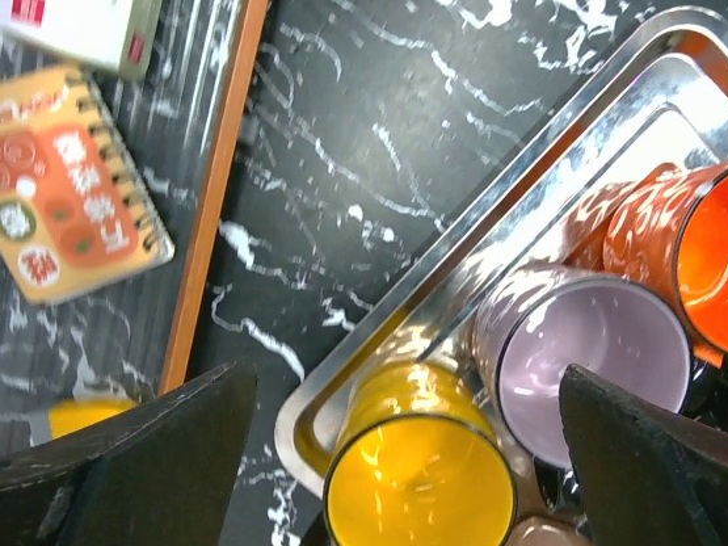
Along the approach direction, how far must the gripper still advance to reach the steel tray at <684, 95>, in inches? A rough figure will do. 8 inches or so.
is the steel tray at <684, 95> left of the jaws No
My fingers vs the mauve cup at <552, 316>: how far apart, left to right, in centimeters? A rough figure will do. About 9 centimeters to the right, I think.
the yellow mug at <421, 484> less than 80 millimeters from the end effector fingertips No
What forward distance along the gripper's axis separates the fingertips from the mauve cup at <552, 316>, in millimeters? 112 millimeters more.
